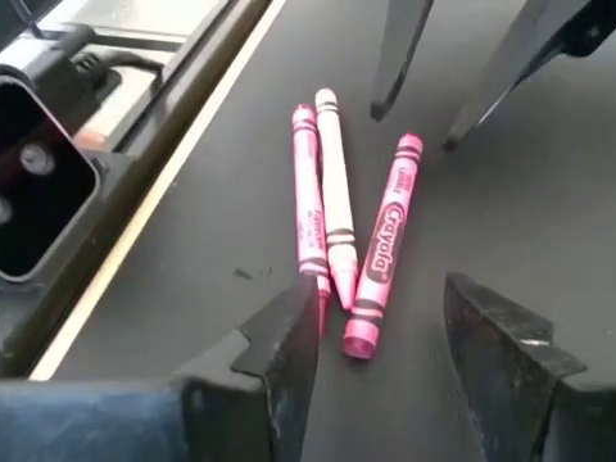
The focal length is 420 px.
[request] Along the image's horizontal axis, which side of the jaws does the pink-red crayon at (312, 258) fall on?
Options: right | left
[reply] left
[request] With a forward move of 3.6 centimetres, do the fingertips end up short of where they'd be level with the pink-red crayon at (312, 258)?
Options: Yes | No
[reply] No
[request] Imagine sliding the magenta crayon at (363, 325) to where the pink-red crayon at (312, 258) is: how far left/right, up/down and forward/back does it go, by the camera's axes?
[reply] left 1.4 centimetres, up 1.6 centimetres and forward 1.4 centimetres
